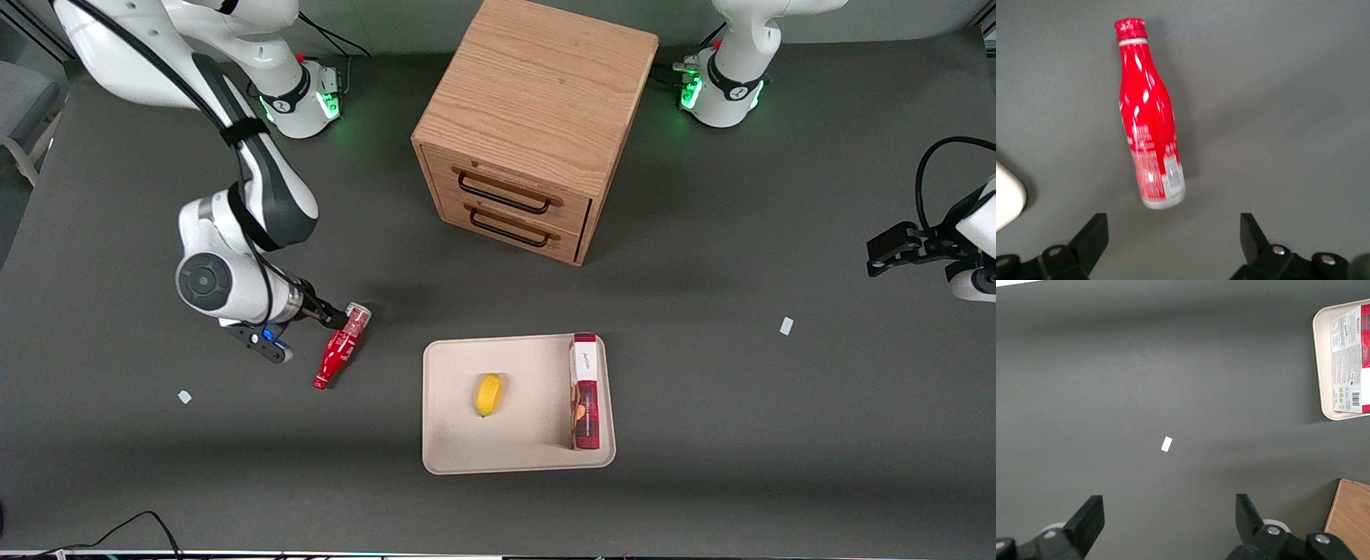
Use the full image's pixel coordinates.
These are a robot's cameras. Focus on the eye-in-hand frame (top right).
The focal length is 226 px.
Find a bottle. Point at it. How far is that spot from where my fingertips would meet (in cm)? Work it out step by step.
Where the fingertips would meet: at (1171, 217), depth ≈ 15.5 cm
Bottle: at (1147, 140), depth ≈ 20.9 cm
Forward = object depth − fingertip depth = 20.9 − 15.5 = 5.4 cm
Right of the fingertips ≈ -2.6 cm
Down from the fingertips ≈ -5.3 cm
Total distance = √(forward² + right² + down²) = √(5.4² + (-2.6)² + (-5.3)²) = 8.0 cm
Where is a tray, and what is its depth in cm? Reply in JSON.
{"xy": [1004, 197], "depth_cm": 24.7}
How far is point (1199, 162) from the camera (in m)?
0.273
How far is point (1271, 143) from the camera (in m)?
0.277
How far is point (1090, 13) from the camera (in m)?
0.212
